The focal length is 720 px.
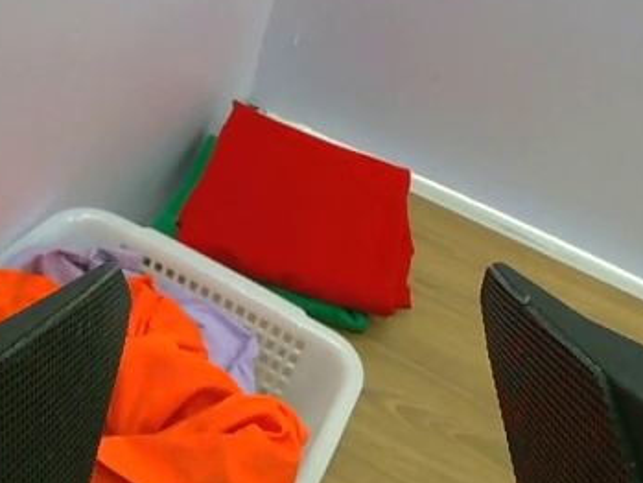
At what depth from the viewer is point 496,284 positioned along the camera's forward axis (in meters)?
0.138

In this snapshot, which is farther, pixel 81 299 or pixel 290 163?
pixel 290 163

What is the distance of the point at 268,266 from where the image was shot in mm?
657

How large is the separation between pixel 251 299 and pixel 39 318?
441 mm

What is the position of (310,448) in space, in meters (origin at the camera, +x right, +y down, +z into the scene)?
(-0.007, 0.130, 0.465)

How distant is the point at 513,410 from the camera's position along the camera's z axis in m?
0.126

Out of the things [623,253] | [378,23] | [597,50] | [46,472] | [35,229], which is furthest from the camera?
[623,253]

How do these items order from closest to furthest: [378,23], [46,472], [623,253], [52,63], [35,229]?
[46,472] < [52,63] < [35,229] < [378,23] < [623,253]

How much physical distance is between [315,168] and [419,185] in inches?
6.46

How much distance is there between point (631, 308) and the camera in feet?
2.739

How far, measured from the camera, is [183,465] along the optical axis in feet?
1.191

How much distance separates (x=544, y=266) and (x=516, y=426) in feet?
2.479

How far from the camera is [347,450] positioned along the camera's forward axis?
59.7 centimetres

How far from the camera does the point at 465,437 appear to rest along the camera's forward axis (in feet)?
2.100

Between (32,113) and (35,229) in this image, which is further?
(35,229)

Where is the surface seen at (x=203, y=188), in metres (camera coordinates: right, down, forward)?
(-0.115, -0.052, 0.703)

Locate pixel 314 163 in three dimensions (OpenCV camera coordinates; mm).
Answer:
(-8, -85, 776)

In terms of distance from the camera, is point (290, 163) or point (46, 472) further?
point (290, 163)

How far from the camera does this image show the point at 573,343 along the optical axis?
9.8cm

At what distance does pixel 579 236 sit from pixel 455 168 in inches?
6.70

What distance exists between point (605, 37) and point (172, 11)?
439 mm

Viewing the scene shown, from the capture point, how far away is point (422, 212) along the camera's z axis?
33.54 inches

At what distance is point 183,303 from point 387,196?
0.976 feet
